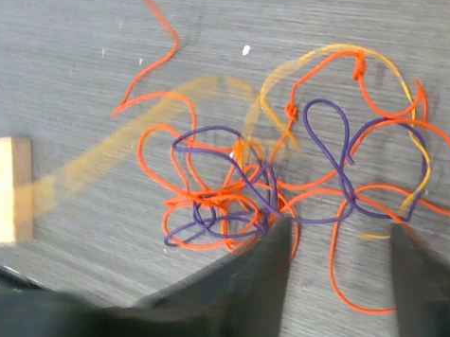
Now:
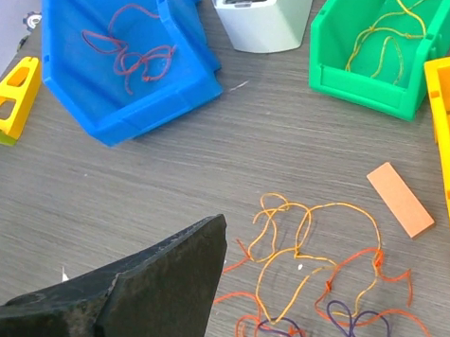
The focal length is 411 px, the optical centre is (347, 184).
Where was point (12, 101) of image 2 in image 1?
out of view
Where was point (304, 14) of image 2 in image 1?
out of view
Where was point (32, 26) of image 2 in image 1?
out of view
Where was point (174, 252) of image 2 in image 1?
on the gripper
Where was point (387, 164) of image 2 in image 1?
out of view
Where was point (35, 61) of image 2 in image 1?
out of view
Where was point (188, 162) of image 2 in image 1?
out of view
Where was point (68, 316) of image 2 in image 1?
on the gripper
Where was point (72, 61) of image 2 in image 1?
out of view
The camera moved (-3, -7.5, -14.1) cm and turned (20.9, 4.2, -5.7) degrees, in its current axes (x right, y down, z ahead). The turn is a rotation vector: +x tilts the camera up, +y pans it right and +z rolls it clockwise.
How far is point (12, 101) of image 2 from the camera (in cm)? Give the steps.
Same point in image 1: out of view, so can't triangulate
Depth by eye ≈ 59.1 cm
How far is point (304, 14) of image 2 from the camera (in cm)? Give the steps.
Same point in image 1: out of view, so can't triangulate
Depth by eye ≈ 50.2 cm
